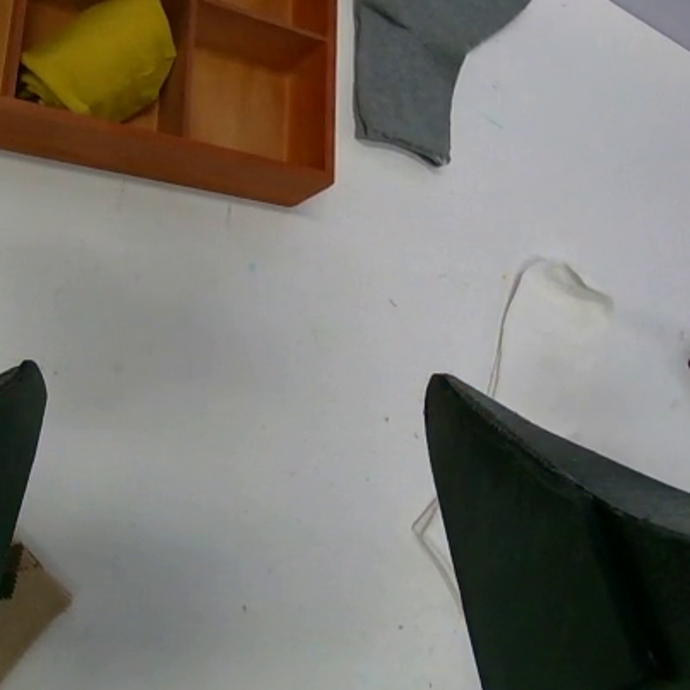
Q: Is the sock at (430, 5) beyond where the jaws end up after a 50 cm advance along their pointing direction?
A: No
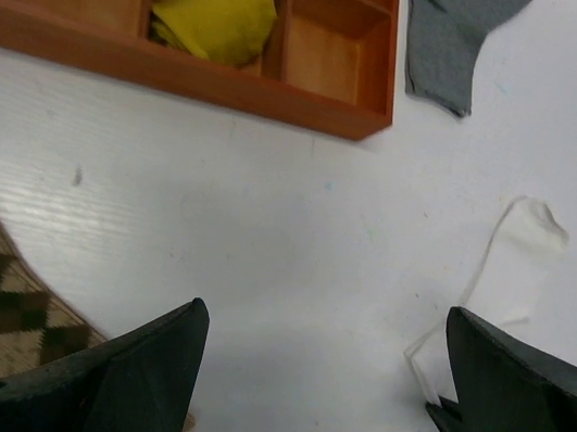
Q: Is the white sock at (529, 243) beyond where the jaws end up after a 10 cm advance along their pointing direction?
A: Yes
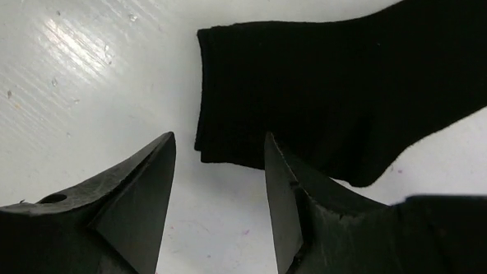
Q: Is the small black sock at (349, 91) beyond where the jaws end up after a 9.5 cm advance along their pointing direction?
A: No
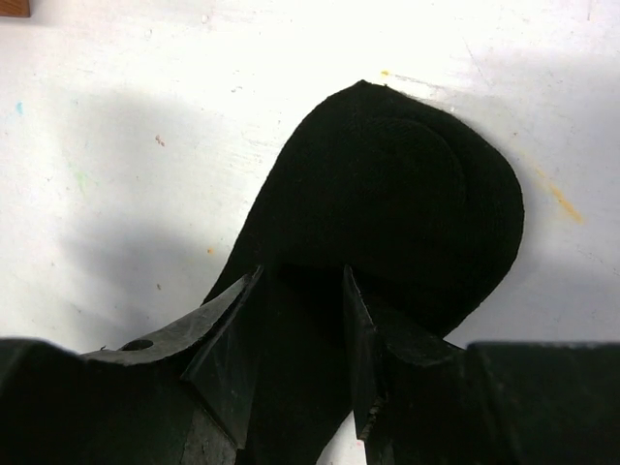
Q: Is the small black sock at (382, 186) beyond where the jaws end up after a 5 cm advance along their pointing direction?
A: No
